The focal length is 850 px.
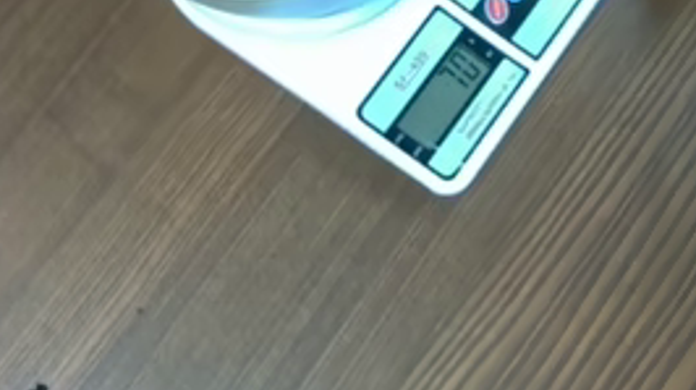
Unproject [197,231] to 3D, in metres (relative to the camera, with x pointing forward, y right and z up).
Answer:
(0.420, -0.070, -0.017)

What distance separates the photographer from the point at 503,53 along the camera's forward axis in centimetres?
39.9

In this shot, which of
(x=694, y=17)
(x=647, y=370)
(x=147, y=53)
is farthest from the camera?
(x=147, y=53)

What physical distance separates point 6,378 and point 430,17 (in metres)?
0.257

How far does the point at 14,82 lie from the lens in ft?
1.466

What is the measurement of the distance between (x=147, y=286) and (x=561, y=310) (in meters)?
0.194

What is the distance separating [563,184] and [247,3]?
172mm

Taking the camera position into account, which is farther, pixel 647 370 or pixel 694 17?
pixel 694 17

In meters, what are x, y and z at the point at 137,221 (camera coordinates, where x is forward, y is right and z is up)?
(0.425, -0.098, -0.012)

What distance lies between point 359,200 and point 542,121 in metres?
0.097

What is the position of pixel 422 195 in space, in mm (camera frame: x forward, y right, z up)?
(410, 37, 0)

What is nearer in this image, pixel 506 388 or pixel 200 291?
pixel 506 388

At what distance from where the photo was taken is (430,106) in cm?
39.7

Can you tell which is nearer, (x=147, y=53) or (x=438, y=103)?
(x=438, y=103)

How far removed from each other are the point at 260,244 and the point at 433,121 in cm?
10.1

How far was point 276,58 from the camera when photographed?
40.7 centimetres

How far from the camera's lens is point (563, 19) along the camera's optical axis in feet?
1.312

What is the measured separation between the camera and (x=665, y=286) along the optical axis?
387mm

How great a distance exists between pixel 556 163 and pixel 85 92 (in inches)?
9.26

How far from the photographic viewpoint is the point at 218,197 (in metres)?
0.422

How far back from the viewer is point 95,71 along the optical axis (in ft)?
1.451

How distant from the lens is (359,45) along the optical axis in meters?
0.402

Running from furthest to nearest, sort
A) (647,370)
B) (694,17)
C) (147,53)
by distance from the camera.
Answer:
1. (147,53)
2. (694,17)
3. (647,370)
